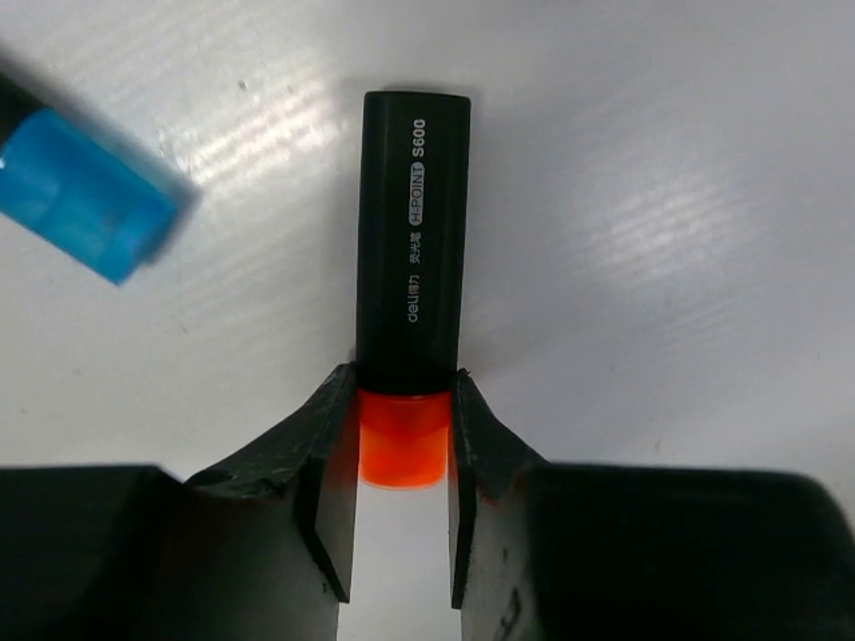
Question: closer to camera: the orange cap near x=402, y=428 or the orange marker near x=414, y=130?
Answer: The orange marker

Question: How big is the orange marker near x=414, y=130 along its longest side, in centimetres? Roughly is fine. Write numbers in words.
Answer: Ten centimetres

Question: Is the orange marker near x=414, y=130's width under 5.3 centimetres? Yes or no?
Answer: Yes

